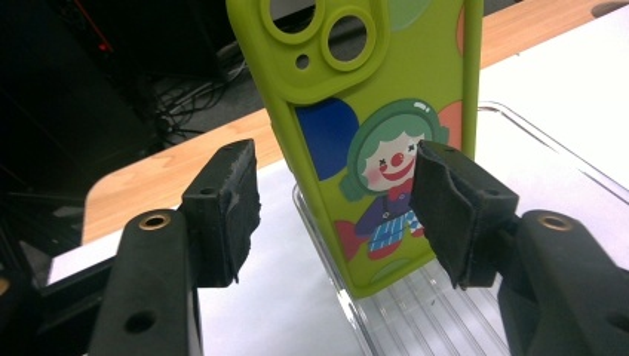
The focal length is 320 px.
depth of pixel (117, 33) relative to pixel (337, 141), how much more
1. 2414 millimeters
2. 405 millimeters
3. 1331 millimeters
4. 734 millimeters
3
Distance, pixel (488, 37) to the case at (371, 134)?
1. 148 millimeters
2. 304 millimeters
3. 72 millimeters
4. 35 millimeters
2
What's the z-distance of the case at (371, 134) from the camera?
1. 69 millimeters
2. 114 millimeters
2
